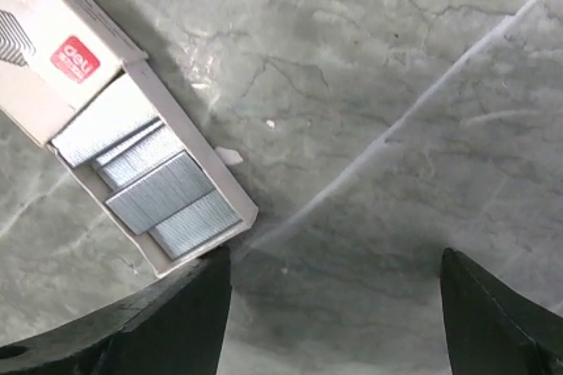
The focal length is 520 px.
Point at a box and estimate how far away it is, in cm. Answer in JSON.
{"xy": [5, 15], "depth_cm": 11.0}
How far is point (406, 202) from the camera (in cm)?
14.4
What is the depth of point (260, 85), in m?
0.131
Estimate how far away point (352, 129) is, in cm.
13.5
